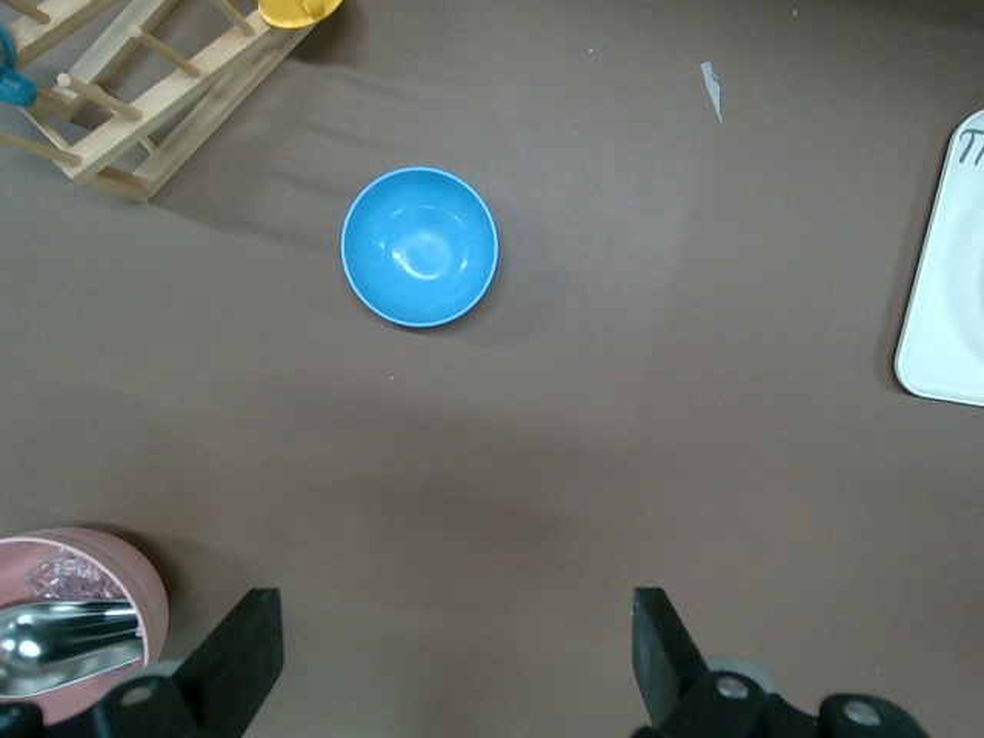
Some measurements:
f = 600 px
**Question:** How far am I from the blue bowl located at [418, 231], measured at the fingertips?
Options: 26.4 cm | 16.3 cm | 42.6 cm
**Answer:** 42.6 cm

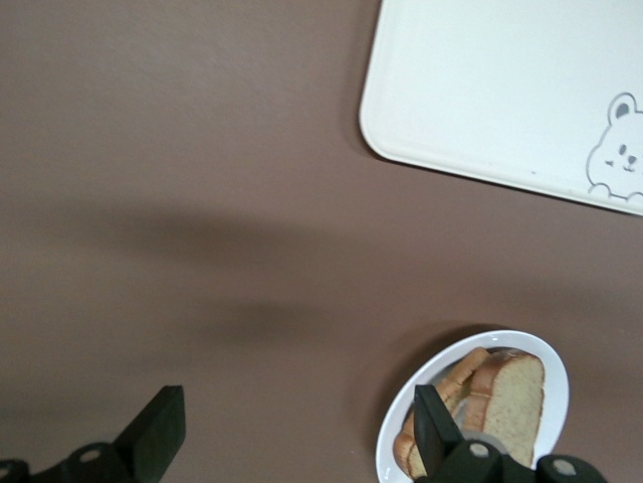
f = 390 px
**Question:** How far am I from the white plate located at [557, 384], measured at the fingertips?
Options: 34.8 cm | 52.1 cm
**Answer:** 34.8 cm

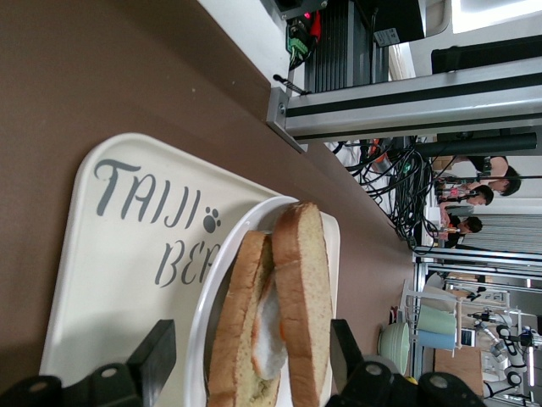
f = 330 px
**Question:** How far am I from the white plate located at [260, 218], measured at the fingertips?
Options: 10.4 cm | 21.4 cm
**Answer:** 10.4 cm

